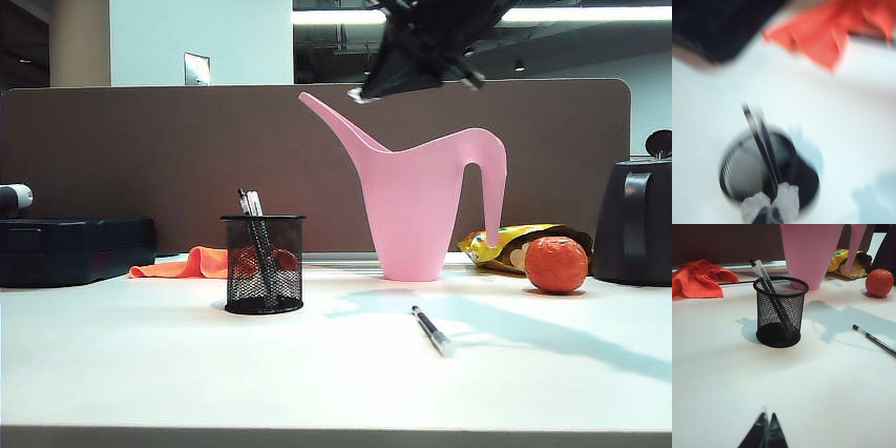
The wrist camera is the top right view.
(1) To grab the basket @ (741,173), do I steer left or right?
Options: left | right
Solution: left
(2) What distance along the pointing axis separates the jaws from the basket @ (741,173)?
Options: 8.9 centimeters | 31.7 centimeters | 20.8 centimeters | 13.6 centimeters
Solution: 13.6 centimeters
